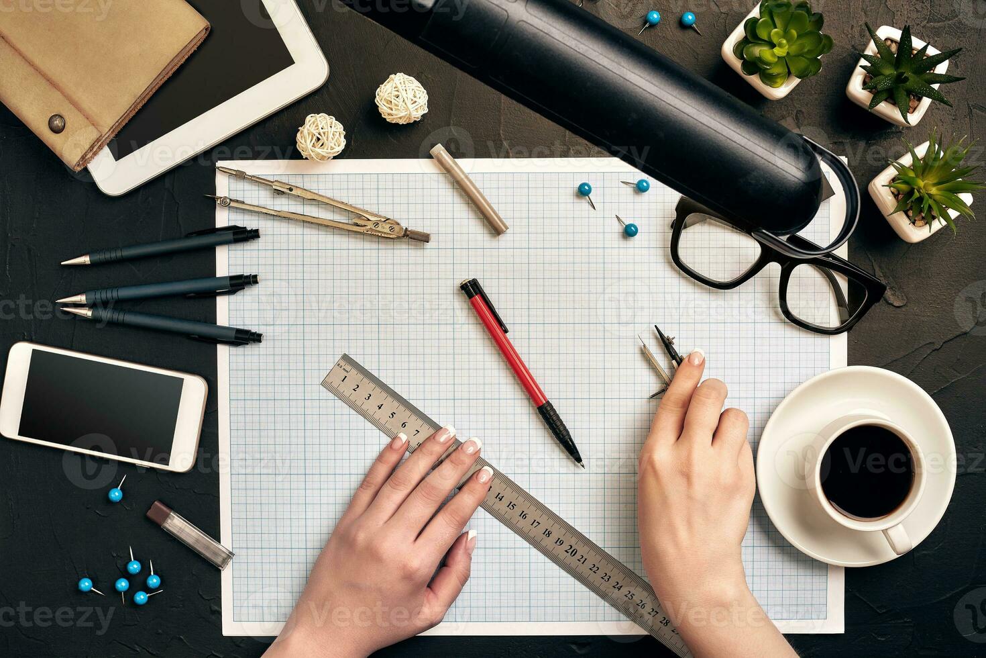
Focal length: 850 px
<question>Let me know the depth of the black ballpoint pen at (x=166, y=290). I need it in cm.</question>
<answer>approx. 56.8 cm</answer>
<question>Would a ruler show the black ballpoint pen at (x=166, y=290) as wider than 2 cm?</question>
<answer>no</answer>
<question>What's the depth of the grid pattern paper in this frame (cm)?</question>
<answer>approx. 57.5 cm</answer>
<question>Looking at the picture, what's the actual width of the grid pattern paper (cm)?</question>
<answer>approx. 42.0 cm</answer>
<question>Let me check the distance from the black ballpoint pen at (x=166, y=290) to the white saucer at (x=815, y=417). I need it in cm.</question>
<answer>approx. 43.6 cm</answer>
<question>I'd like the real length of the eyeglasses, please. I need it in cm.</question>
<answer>approx. 14.3 cm</answer>
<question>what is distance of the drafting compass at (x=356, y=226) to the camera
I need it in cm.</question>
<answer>approx. 56.7 cm</answer>
